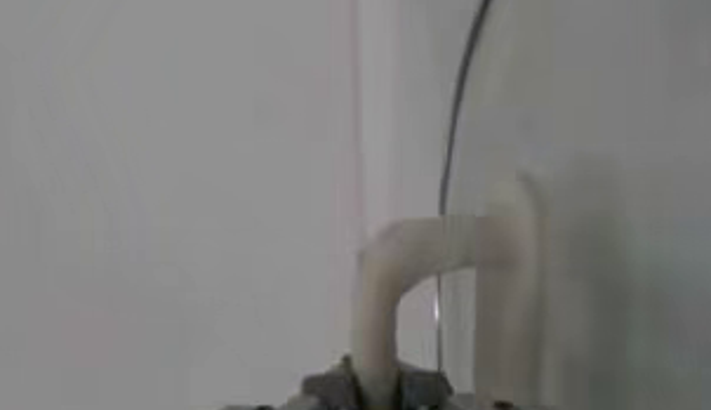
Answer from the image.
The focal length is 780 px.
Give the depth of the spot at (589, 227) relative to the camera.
About 21.9 centimeters

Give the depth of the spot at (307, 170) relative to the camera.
About 54.2 centimeters

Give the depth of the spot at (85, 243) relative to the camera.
About 51.2 centimeters

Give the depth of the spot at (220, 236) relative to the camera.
About 53.2 centimeters

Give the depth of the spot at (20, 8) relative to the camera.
About 49.5 centimeters

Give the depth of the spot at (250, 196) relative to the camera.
About 53.5 centimeters

